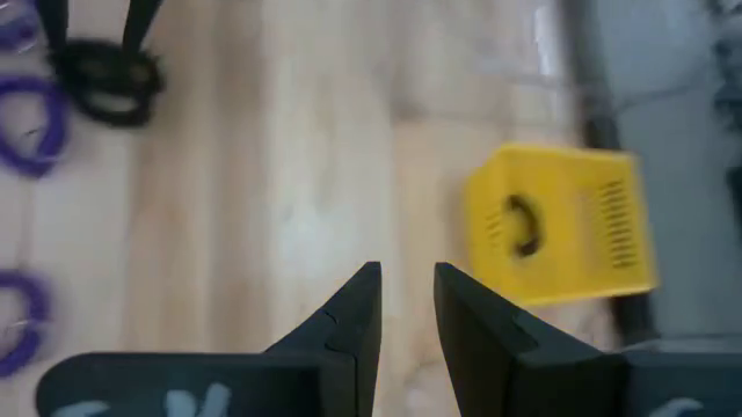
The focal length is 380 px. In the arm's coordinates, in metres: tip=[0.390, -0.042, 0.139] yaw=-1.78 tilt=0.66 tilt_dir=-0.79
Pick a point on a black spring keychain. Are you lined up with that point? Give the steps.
Black spring keychain: at (101, 67)
Going straight down, the gripper lands at: (298, 276)
Offset right in the image ≈ -0.121 m
Offset up in the image ≈ 0.118 m
Image right, in the arm's axes = (cos(yaw), sin(yaw)) = (cos(-1.78), sin(-1.78)) = (-0.208, -0.978)
Image up, in the arm's axes = (-sin(yaw), cos(yaw)) = (0.978, -0.208)
Move = offset right × image right + offset up × image up = -0.121 × (-0.208, -0.978) + 0.118 × (0.978, -0.208) = (0.141, 0.094) m
New position = tip + move = (0.390, -0.042) + (0.141, 0.094) = (0.531, 0.052) m
Distance to move = √(0.141² + 0.094²) = 0.169 m
Lined up (within 0.02 m)? 0.169 ≥ 0.02, so no
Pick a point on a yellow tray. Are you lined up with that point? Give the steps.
Yellow tray: at (560, 248)
Going straight down, the gripper lands at: (298, 276)
Offset right in the image ≈ 0.239 m
Offset up in the image ≈ 0.025 m
Image right, in the arm's axes = (cos(yaw), sin(yaw)) = (cos(-1.78), sin(-1.78)) = (-0.208, -0.978)
Image up, in the arm's axes = (-sin(yaw), cos(yaw)) = (0.978, -0.208)
Move = offset right × image right + offset up × image up = 0.239 × (-0.208, -0.978) + 0.025 × (0.978, -0.208) = (-0.025, -0.239) m
New position = tip + move = (0.390, -0.042) + (-0.025, -0.239) = (0.365, -0.281) m
Distance to move = √((-0.025)² + (-0.239)²) = 0.240 m
Lined up (within 0.02 m)? 0.240 ≥ 0.02, so no
